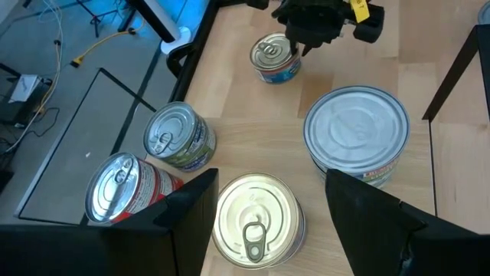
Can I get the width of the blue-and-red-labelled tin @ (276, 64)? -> about 65 mm
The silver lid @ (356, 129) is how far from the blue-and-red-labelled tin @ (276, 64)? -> about 224 mm
